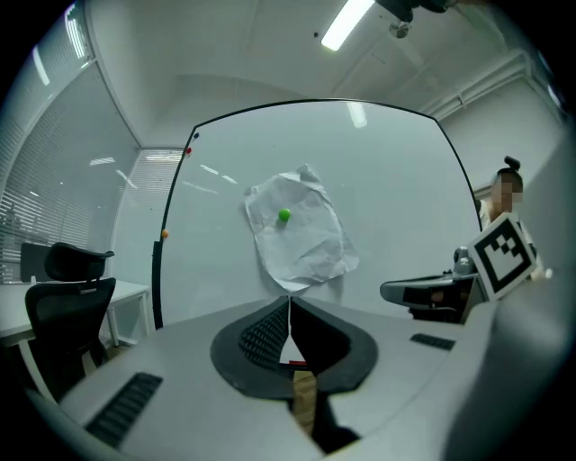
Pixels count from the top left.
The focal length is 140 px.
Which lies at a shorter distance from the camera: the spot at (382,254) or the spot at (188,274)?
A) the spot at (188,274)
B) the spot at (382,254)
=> B) the spot at (382,254)
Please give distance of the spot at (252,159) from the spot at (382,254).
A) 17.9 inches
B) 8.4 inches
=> A) 17.9 inches
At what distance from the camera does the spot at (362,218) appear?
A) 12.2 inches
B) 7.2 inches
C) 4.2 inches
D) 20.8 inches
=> A) 12.2 inches
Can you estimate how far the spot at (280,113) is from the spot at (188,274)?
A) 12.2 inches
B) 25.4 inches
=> B) 25.4 inches
